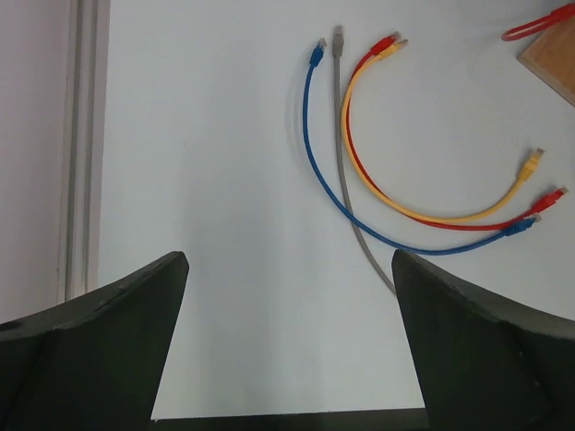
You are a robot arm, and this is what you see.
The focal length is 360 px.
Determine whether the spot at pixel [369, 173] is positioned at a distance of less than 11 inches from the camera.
No
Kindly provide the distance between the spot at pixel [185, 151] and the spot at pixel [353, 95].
Best guess: 8.7 inches.
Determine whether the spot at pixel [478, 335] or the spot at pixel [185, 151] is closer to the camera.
Looks like the spot at pixel [478, 335].
